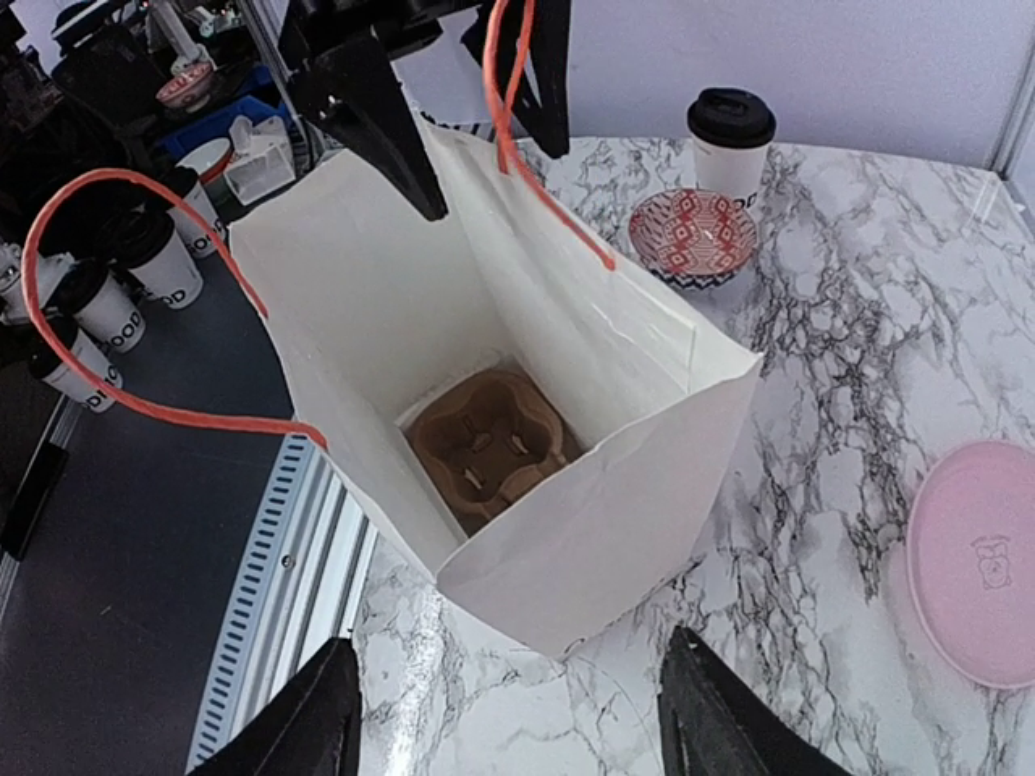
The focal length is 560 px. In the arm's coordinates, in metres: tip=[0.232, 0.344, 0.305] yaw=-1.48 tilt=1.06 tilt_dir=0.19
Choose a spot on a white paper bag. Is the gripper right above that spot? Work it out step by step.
White paper bag: pixel (479, 307)
Going straight down, the gripper lands at: (581, 702)
Offset right in the image ~ -0.048 m
Offset up in the image ~ 0.248 m
Image right, in the arm's axes = (cos(yaw), sin(yaw)) = (cos(-1.48), sin(-1.48)) = (0.091, -0.996)
Image up, in the arm's axes = (-sin(yaw), cos(yaw)) = (0.996, 0.091)
Move = offset right * image right + offset up * image up = -0.048 * (0.091, -0.996) + 0.248 * (0.996, 0.091) = (0.243, 0.070) m
Target = tip + move = (0.232, 0.344) + (0.243, 0.070) = (0.475, 0.414) m
Distance to move = sqrt(0.243**2 + 0.070**2) = 0.253 m
Lined up (within 0.02 m)? 0.253 >= 0.02, so no
